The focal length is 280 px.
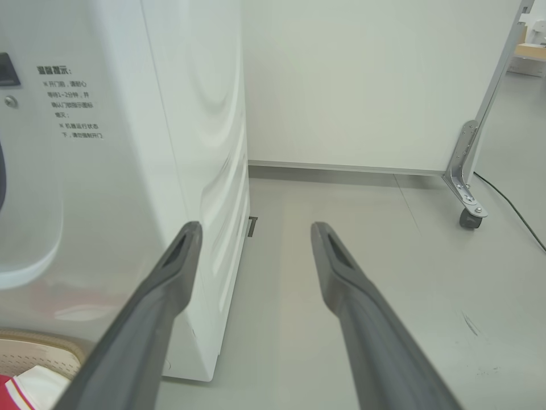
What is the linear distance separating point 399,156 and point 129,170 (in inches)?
32.88

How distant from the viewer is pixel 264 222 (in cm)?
80.4

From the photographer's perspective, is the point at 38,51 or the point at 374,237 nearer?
the point at 38,51

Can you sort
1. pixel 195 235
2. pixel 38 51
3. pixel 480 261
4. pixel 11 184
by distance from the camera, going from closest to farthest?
pixel 195 235 < pixel 38 51 < pixel 11 184 < pixel 480 261

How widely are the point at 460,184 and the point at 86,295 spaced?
3.099 feet

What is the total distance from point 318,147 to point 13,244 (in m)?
0.764

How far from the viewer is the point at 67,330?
34.3 centimetres

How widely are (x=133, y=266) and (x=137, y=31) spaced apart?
0.195m

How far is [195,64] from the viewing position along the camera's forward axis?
298 millimetres

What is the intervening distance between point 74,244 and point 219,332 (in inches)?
11.77

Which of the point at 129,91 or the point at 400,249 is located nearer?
the point at 129,91

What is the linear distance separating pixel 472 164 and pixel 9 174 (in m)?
1.047

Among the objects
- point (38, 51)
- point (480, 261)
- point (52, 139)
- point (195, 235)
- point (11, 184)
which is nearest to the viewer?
point (195, 235)

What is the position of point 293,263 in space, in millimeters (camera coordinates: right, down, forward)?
(48, 142, 673)

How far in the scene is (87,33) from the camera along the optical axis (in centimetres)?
14.9

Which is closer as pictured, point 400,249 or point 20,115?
point 20,115

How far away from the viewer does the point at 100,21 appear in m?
0.148

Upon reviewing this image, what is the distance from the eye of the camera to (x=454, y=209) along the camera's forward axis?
2.813 ft

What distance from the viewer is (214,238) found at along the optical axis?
0.405m

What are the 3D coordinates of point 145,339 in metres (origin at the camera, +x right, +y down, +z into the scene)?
(-0.029, 0.031, 0.059)

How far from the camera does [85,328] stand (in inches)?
13.19

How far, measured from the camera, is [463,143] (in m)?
0.840

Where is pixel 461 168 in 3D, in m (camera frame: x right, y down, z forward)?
(0.552, -0.105, 0.877)
